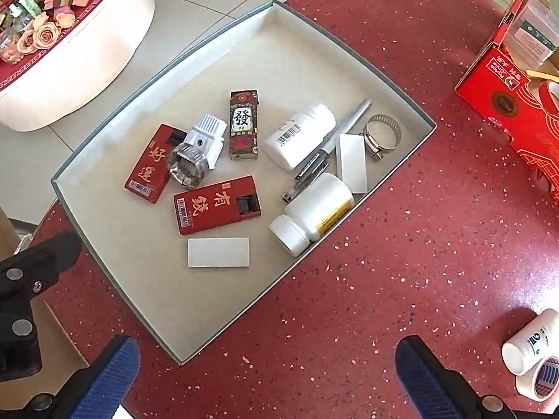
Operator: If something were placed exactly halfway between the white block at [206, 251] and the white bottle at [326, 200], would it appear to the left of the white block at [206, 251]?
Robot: No
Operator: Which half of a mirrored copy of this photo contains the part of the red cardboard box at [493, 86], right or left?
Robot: Left
